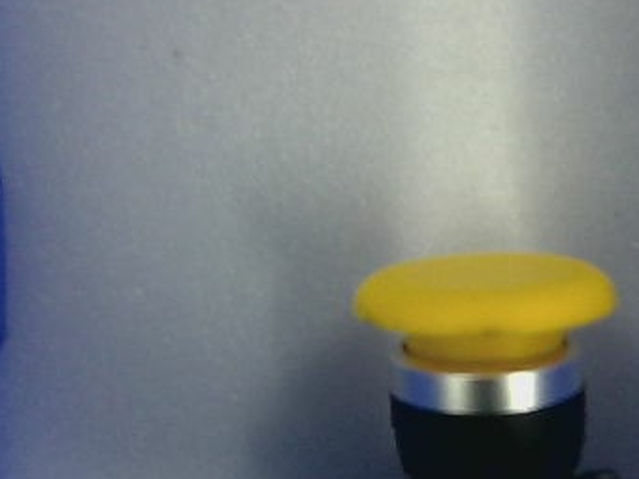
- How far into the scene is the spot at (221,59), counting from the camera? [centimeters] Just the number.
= 15.6
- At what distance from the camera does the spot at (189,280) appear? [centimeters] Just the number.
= 16.1
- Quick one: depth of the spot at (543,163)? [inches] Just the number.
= 5.9
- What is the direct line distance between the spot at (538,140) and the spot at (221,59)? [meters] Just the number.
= 0.057
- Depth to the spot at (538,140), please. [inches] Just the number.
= 5.9
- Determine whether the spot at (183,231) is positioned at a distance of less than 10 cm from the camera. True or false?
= False.
